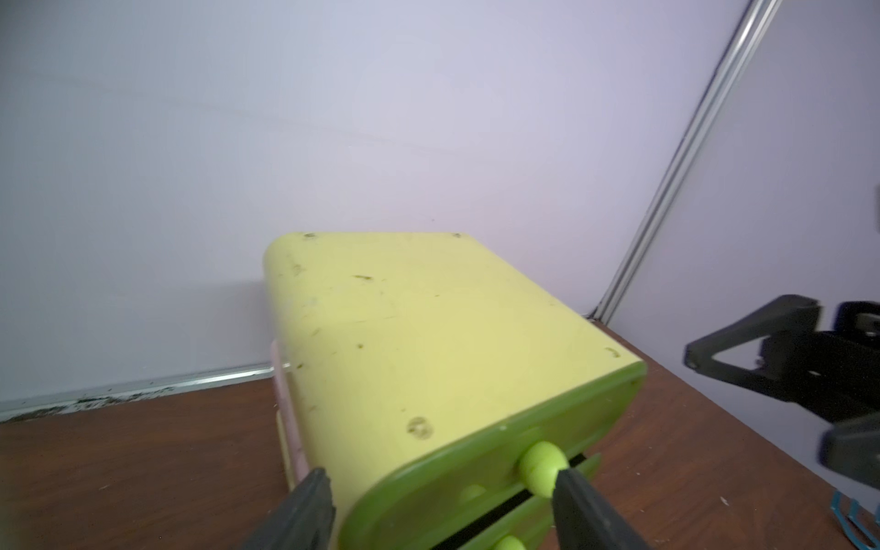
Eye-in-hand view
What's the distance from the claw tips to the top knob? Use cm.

7.3 cm

